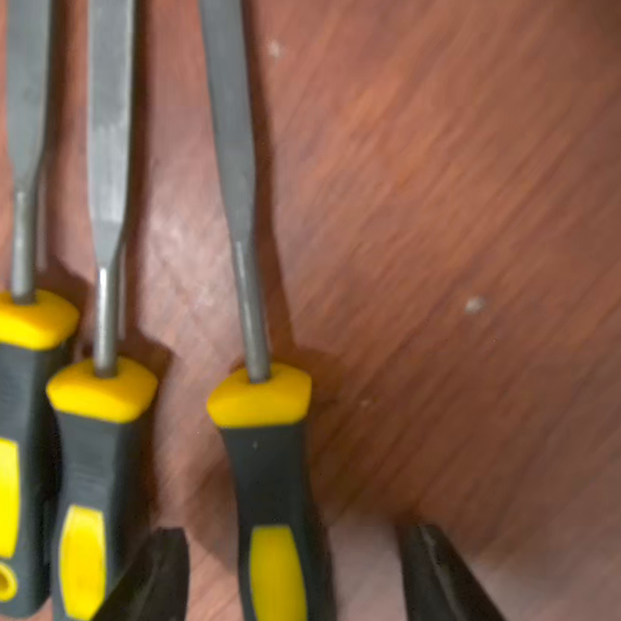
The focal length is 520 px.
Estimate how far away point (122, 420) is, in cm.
8.7
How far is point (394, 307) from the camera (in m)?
0.085
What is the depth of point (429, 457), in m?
0.090
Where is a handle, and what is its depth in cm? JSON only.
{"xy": [18, 335], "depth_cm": 8.6}
